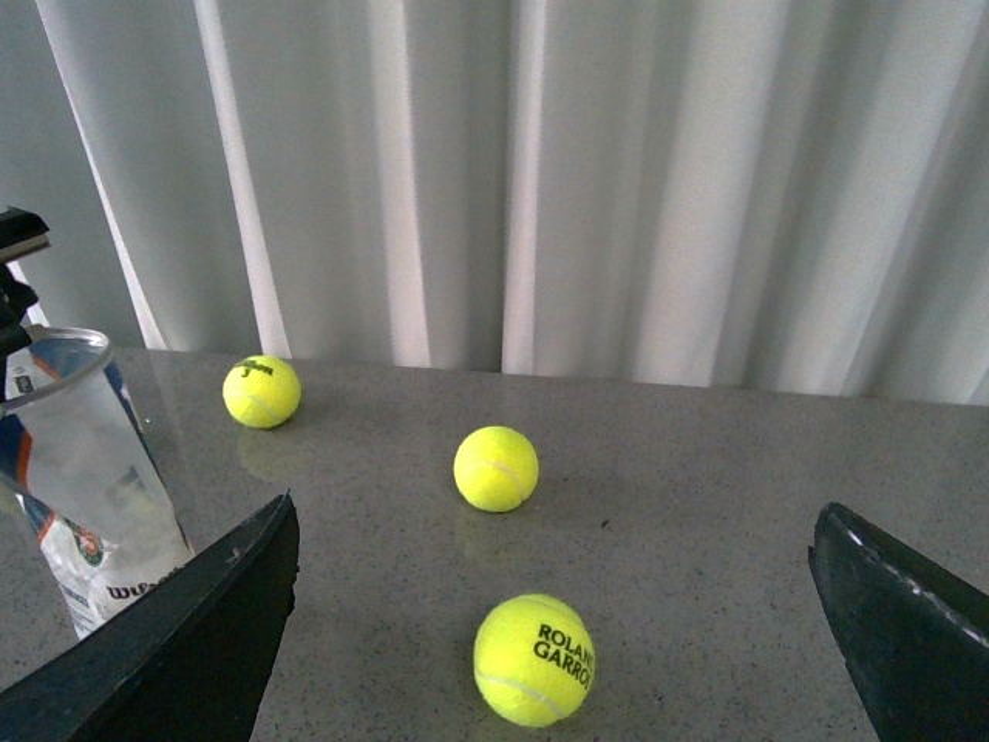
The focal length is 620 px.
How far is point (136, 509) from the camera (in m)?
0.284
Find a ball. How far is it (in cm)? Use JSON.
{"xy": [533, 650], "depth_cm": 31.2}
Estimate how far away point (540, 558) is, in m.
0.454
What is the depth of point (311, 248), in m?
0.658
